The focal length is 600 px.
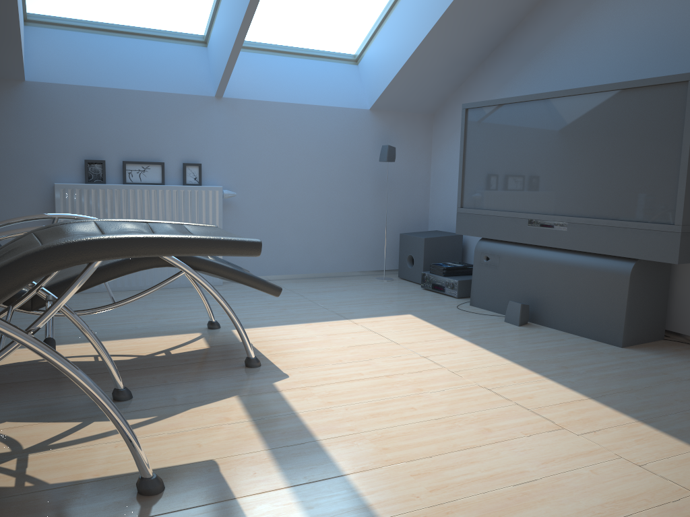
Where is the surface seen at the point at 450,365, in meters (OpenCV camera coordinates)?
(0.51, 0.52, 2.89)

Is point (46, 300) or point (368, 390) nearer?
point (46, 300)

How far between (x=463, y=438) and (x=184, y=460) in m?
0.94

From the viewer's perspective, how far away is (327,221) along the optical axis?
5299 millimetres

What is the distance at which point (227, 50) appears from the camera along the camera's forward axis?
4.35 m

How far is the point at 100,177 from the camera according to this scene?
4408mm

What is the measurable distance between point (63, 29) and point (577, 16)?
3694mm

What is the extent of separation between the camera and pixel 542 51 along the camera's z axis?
436cm

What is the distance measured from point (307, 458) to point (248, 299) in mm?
2496

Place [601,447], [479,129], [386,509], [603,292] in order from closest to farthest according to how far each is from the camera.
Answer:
1. [386,509]
2. [601,447]
3. [603,292]
4. [479,129]

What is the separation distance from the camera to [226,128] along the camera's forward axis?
15.8 ft

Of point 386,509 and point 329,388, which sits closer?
point 386,509

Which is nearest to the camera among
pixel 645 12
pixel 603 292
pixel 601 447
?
pixel 601 447

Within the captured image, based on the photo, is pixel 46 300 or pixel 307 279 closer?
pixel 46 300

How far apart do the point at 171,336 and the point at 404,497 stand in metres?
1.96

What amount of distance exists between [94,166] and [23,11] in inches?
46.8

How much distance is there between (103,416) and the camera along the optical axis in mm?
2179

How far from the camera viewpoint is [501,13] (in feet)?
14.5

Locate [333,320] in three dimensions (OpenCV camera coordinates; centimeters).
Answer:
(-7, 39, 374)

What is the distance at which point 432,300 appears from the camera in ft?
14.6

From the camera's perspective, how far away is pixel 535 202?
12.5ft

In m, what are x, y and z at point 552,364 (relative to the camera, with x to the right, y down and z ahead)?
(1.02, 0.52, 2.95)

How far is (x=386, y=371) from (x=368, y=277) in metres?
2.67
